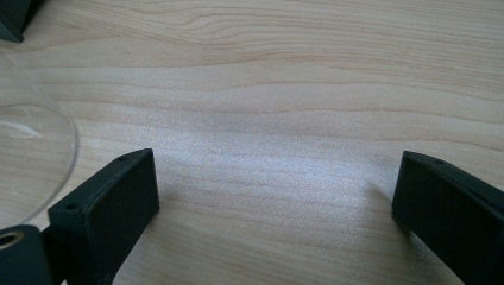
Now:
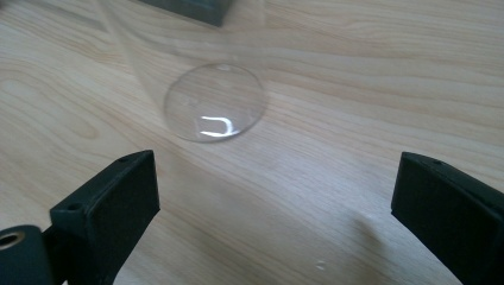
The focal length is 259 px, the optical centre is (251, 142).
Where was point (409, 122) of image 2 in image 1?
[258, 152]
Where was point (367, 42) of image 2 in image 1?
[213, 44]
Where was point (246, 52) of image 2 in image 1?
[55, 80]
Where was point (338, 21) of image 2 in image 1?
[178, 20]
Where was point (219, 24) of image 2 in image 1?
[20, 38]
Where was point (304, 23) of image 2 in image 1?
[137, 26]
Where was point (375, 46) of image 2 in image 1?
[221, 49]
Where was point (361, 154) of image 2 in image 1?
[199, 211]
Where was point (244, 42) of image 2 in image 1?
[53, 64]
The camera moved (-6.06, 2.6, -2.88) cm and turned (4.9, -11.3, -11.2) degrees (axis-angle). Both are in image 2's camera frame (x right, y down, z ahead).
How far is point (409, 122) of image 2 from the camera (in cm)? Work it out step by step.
Same point in image 1: (258, 152)
Lens distortion: small
With the camera's turn undone = (258, 152) rotated by (-4.9, 11.3, 11.2) degrees = (306, 181)
Disparity in x = 306 - 409 = -103 px
Pixels from centre = 306 - 251 = 55 px
Depth = (focal length * move right - pixels from centre * move ahead) / disparity = (259 * (-6.06) - 55 * (-2.88)) / (-103) = (-1569.54 - (-158.4)) / (-103) = -1411.14 / (-103) = 13.7 cm
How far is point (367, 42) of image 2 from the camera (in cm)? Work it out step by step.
Same point in image 1: (213, 44)
Lens distortion: small
With the camera's turn undone = (213, 44) rotated by (-4.9, 11.3, 11.2) degrees = (281, 68)
Disparity in x = 281 - 367 = -86 px
Pixels from centre = 281 - 251 = 30 px
Depth = (focal length * move right - pixels from centre * move ahead) / disparity = (259 * (-6.06) - 30 * (-2.88)) / (-86) = (-1569.54 - (-86.4)) / (-86) = -1483.14 / (-86) = 17.2 cm
